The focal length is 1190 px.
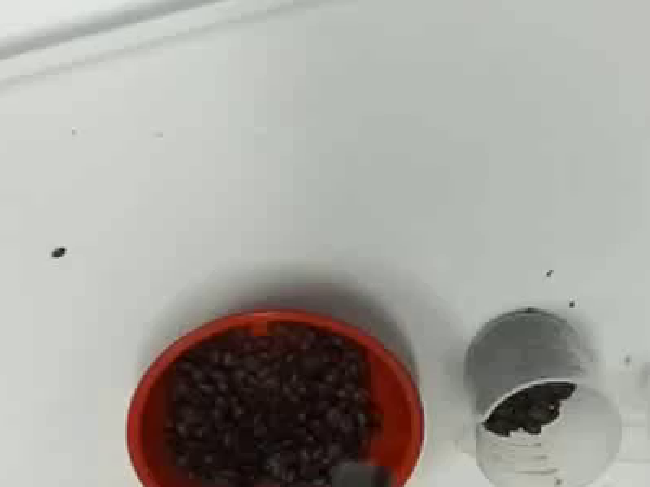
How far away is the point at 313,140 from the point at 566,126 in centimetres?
13.6

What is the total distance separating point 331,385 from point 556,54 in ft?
0.74

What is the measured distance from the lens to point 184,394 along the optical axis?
67.9cm

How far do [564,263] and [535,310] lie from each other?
1.36 inches

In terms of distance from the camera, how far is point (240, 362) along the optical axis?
681mm

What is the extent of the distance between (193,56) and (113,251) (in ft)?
0.39

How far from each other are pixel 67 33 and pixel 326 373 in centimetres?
22.6

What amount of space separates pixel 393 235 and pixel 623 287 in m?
0.14

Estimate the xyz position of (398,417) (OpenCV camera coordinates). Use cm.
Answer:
(4.2, 10.1, 68.6)

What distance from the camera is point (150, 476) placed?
2.217 ft

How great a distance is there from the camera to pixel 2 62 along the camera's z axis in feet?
2.02

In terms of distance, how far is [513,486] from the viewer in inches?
26.97

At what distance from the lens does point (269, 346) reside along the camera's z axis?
2.229ft

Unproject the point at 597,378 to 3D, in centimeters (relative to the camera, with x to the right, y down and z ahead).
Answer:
(15.5, 7.6, 66.5)

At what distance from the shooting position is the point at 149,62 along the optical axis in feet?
2.04

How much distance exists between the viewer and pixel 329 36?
2.034 ft

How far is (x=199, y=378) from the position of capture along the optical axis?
67.8cm

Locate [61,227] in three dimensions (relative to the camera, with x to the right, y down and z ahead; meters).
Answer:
(-0.137, -0.007, 0.662)
